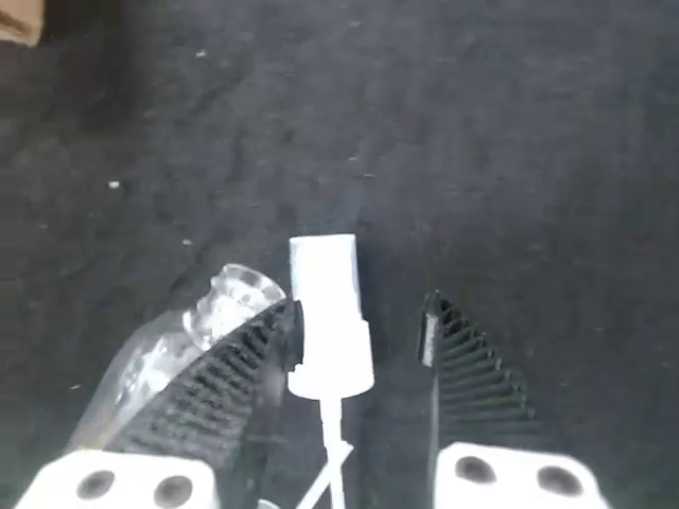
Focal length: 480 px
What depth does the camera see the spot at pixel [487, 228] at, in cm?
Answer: Maybe 14.4 centimeters.
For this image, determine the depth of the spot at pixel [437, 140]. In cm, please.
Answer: Close to 14.1 centimeters.
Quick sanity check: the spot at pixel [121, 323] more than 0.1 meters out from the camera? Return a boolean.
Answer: True
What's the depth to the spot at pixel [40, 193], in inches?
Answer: I'd estimate 5.9 inches.
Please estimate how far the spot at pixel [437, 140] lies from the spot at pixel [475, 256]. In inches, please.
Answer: Roughly 1.4 inches in a straight line.
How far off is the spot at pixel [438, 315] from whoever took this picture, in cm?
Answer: I'd say 12.7 centimeters.
